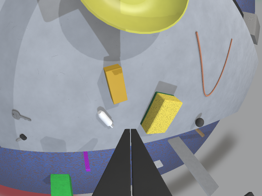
distance from the ball near (199,122) to the key near (18,115):
0.580 m.
distance camera to the box near (115,83):
0.188 m.
the plug near (105,118) camera depth:
0.234 m.
spatial distance the sponge near (160,113) to the plug near (105,118):
0.121 m.
